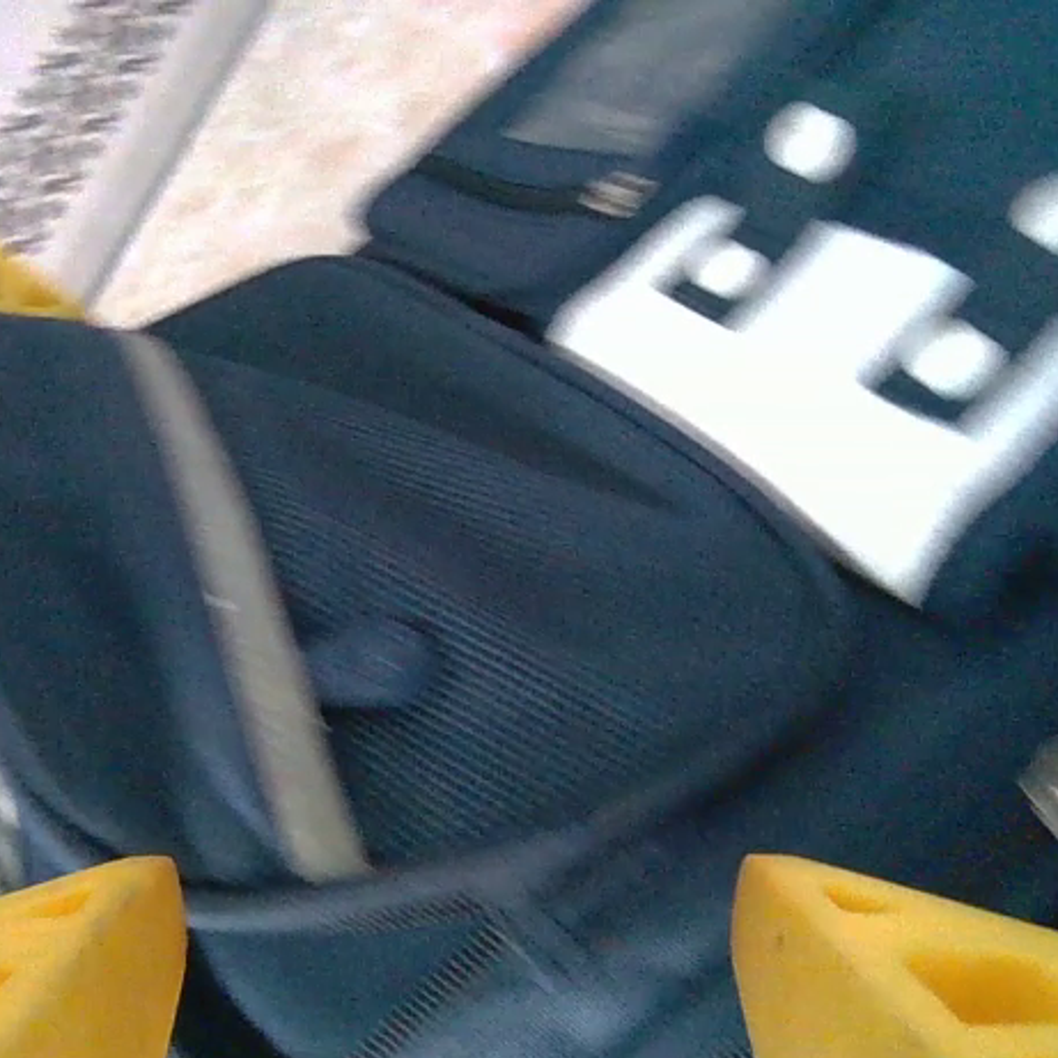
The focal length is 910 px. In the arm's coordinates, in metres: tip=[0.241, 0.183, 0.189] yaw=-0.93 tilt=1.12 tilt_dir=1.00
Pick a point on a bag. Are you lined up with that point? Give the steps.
Bag: at (414, 618)
Where the gripper would land, going straight down: (701, 969)
Offset right in the image: about -0.027 m
Offset up in the image: about 0.053 m
Image right, in the arm's axes = (cos(yaw), sin(yaw)) = (cos(-0.93), sin(-0.93)) = (0.598, -0.802)
Image up, in the arm's axes = (-sin(yaw), cos(yaw)) = (0.802, 0.598)
Move = offset right * image right + offset up * image up = -0.027 * (0.598, -0.802) + 0.053 * (0.802, 0.598) = (0.026, 0.053) m
New position = tip + move = (0.241, 0.183) + (0.026, 0.053) = (0.267, 0.236) m
Distance to move = sqrt(0.026^2 + 0.053^2) = 0.059 m
Lined up (within 0.02 m)? 0.059 >= 0.02, so no
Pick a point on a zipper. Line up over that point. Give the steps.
Zipper: at (618, 193)
Where the gripper would land, going straight down: (701, 969)
Offset right in the image: about 0.003 m
Offset up in the image: about 0.196 m
Image right, in the arm's axes = (cos(yaw), sin(yaw)) = (cos(-0.93), sin(-0.93)) = (0.598, -0.802)
Image up, in the arm's axes = (-sin(yaw), cos(yaw)) = (0.802, 0.598)
Move = offset right * image right + offset up * image up = 0.003 * (0.598, -0.802) + 0.196 * (0.802, 0.598) = (0.159, 0.115) m
New position = tip + move = (0.241, 0.183) + (0.159, 0.115) = (0.400, 0.298) m
Distance to move = sqrt(0.159^2 + 0.115^2) = 0.196 m
Lined up to begin with (within 0.02 m)? 0.196 >= 0.02, so no
